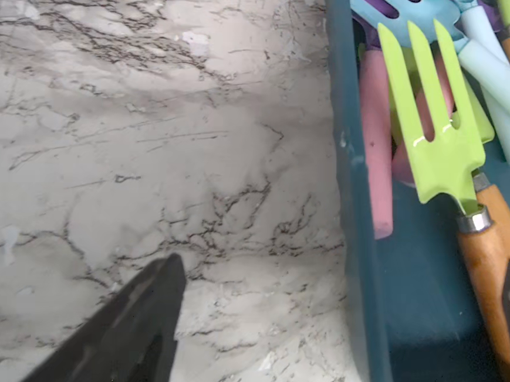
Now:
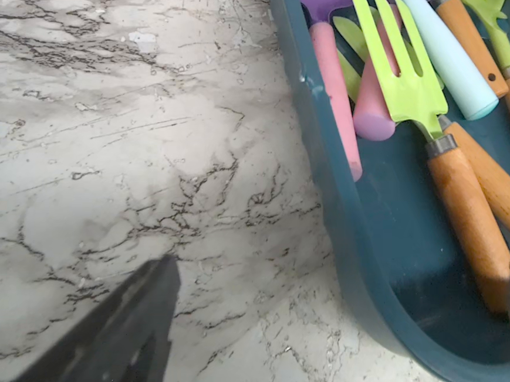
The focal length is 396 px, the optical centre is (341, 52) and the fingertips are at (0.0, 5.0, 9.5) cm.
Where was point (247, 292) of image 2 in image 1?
[262, 323]
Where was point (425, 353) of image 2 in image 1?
out of view
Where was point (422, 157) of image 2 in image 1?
[453, 230]
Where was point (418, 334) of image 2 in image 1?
out of view
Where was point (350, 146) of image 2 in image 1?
[380, 199]
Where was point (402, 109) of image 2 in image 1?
[435, 177]
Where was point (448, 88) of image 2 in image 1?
[498, 136]
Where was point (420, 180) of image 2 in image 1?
[450, 248]
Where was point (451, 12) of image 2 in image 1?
out of view
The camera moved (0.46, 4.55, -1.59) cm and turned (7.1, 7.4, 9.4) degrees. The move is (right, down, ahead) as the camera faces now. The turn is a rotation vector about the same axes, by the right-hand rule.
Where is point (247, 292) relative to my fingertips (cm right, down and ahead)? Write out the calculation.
Match in image 1: (262, 323)
Lens distortion: small
Without the rotation = (262, 323) rotated by (-7.1, -7.4, -9.4) degrees = (253, 427)
Disparity in y = 427 - 292 = 135 px
Pixels from centre = 427 - 52 = 375 px
Depth = (focal length * move down - pixels from centre * move ahead) / disparity = (396 * 4.55 - 375 * (-1.59)) / 135 = (1801.8 - (-596.25)) / 135 = 2398.05 / 135 = 17.8 cm
Right of the camera: about -4.2 cm
Down from the camera: about 10.1 cm
Offset = (right, down, depth) - fingertips = (-4.2, 10.1, 17.8) - (0.0, 5.0, 9.5) = (-4.2, 5.1, 8.3) cm
Between the fingers? no
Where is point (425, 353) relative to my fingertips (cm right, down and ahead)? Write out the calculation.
Match in image 1: out of view, so can't triangulate
Depth: about 12.6 cm
Right of the camera: about 2.7 cm
Down from the camera: about 9.0 cm
Offset = (right, down, depth) - fingertips = (2.7, 9.0, 12.6) - (0.0, 5.0, 9.5) = (2.7, 4.0, 3.1) cm
Between the fingers? no
